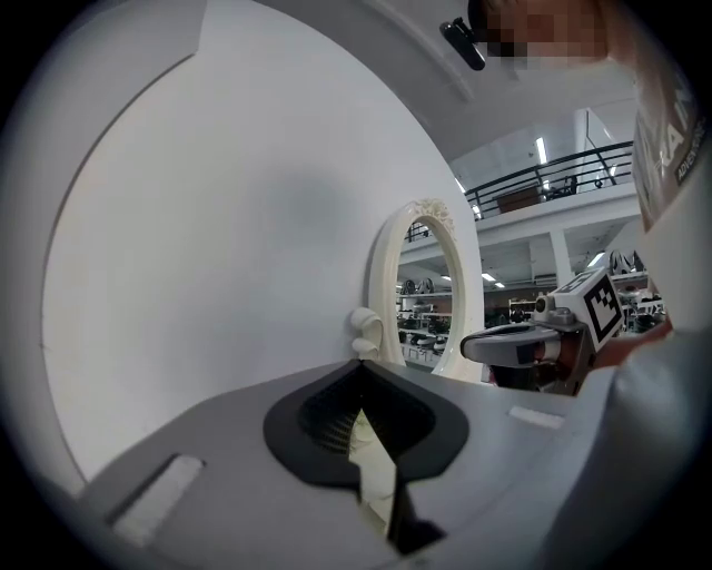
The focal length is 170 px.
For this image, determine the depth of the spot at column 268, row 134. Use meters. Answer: 0.294 m.
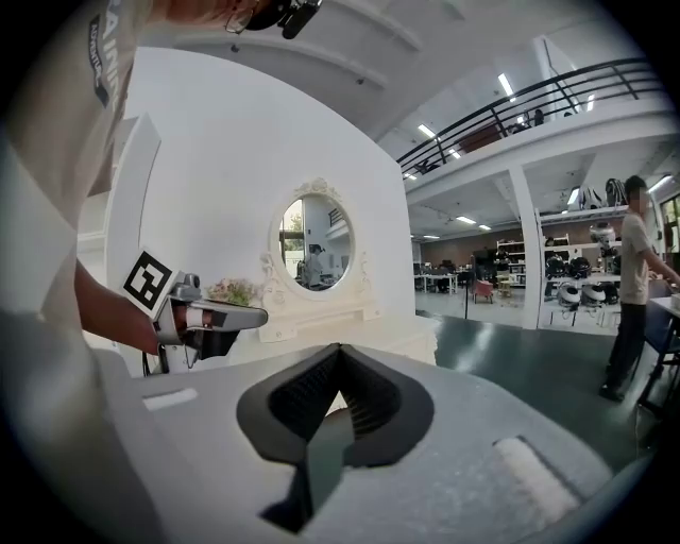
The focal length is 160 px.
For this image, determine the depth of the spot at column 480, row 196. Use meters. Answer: 2.412 m.
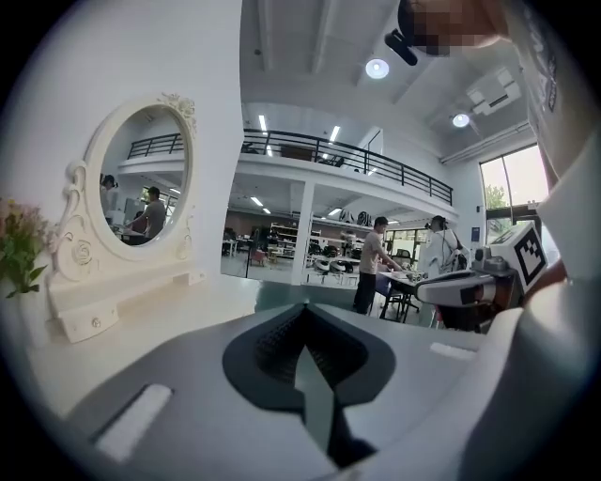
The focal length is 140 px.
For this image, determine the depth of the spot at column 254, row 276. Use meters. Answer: 3.350 m.
